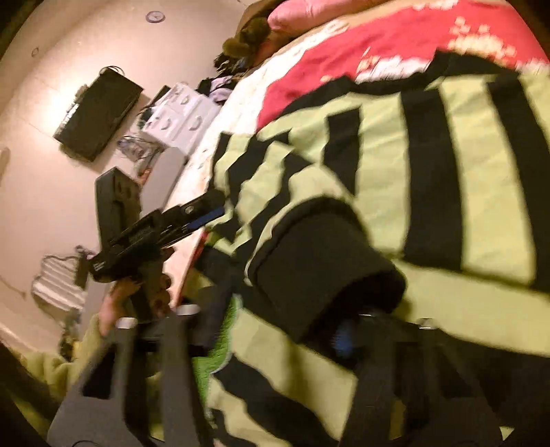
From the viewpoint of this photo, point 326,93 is 232 mm away.
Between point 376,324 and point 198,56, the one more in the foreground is point 376,324.
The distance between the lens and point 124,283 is 177 mm.
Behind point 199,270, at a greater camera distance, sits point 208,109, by 1236 mm.
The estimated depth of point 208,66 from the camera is 1771 mm.
